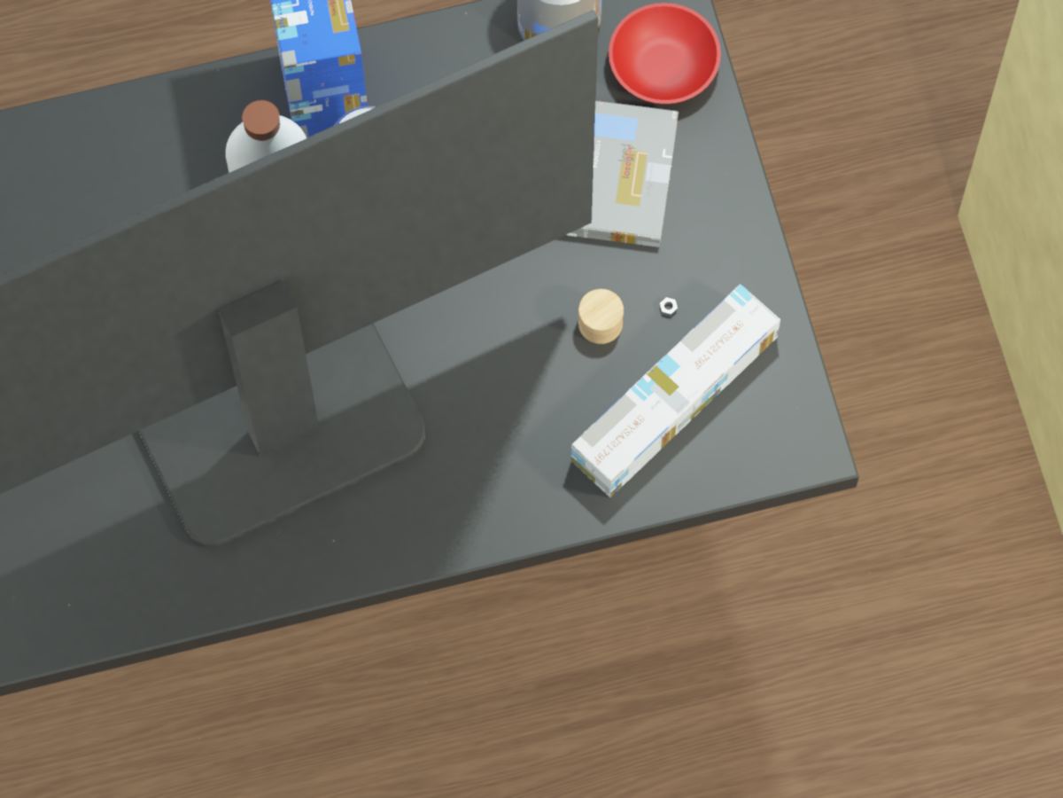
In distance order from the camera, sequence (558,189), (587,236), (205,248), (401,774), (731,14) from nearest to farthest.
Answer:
(205,248) → (558,189) → (587,236) → (401,774) → (731,14)

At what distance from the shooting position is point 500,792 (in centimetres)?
350.1

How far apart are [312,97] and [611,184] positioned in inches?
10.69

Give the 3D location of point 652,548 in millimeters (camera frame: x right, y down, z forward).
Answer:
(132, 163, 3597)

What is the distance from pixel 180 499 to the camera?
2.76 metres

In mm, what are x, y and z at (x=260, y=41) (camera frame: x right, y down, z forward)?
(-314, -414, 3818)

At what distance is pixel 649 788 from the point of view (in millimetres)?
3502

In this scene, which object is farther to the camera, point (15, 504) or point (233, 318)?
point (15, 504)

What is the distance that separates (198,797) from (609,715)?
44.6 centimetres

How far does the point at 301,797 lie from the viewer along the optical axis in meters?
3.50

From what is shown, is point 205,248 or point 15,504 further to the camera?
point 15,504

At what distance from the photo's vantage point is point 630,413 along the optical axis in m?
2.75

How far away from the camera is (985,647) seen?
11.665 ft

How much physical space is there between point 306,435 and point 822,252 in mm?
1091

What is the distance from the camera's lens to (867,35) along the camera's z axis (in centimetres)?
381.8

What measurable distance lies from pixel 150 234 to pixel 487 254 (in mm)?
407

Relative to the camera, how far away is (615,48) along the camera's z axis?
2.90 meters
